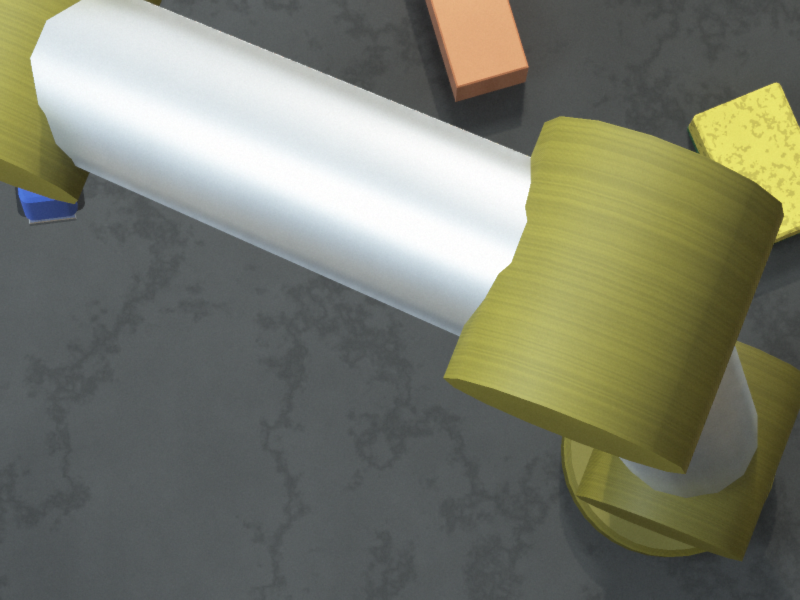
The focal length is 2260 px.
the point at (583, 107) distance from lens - 139 centimetres
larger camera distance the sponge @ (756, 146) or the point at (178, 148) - the sponge @ (756, 146)
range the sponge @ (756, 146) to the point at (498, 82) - 16 centimetres
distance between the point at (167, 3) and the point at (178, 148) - 54 centimetres
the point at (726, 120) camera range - 135 centimetres
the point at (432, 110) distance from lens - 139 centimetres
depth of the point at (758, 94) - 135 centimetres
